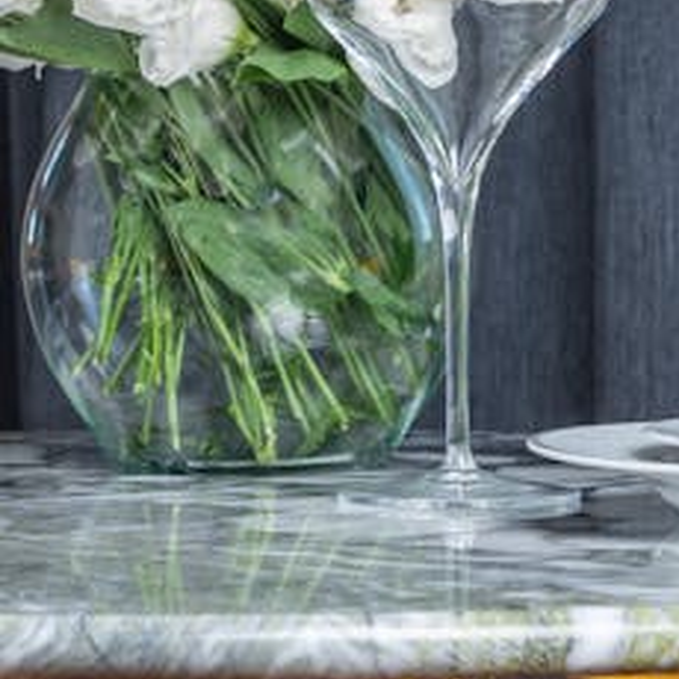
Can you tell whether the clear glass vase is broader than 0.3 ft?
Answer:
Yes
